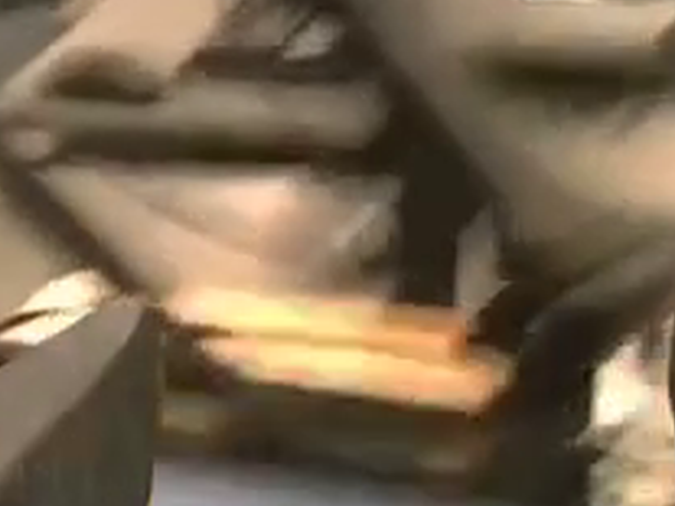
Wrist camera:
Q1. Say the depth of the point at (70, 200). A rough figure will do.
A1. 55 cm

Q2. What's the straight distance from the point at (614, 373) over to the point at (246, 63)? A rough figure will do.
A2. 53 cm

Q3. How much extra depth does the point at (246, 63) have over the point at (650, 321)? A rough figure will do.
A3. 46 cm

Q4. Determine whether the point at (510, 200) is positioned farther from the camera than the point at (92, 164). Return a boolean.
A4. false

